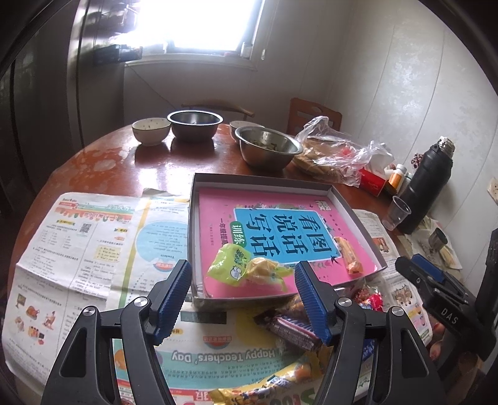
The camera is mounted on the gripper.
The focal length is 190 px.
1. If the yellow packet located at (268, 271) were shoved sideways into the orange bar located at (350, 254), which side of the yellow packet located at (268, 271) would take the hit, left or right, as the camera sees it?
right
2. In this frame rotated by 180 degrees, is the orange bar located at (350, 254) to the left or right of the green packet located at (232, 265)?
left
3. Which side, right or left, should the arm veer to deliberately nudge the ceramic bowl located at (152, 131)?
left
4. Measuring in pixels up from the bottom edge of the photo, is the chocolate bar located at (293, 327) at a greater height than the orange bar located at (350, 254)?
no
